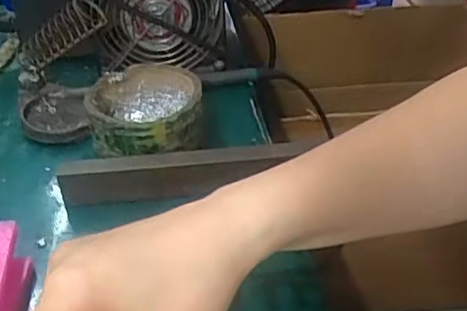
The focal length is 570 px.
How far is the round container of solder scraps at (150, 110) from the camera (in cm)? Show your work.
Opposite edges: (84, 106), (202, 106)
True size ≈ 9.3 cm
Size in pixels = 202 − 84 = 118 px
Depth = focal length × true size ÷ size in pixels = 570 × 9.3 ÷ 118 = 44.9 cm
